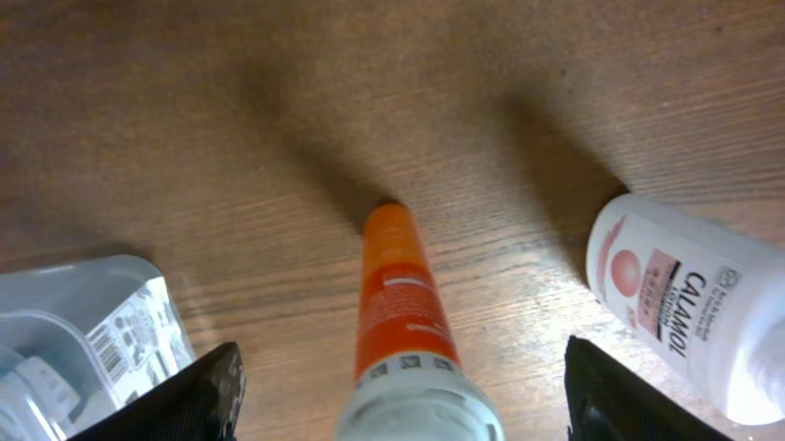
> side-to-side offset of the orange tube from fingertips
In cm, please.
0.4 cm right
> Give me the fingertip distance to the container seen at [688, 279]. In cm, please.
about 12.0 cm
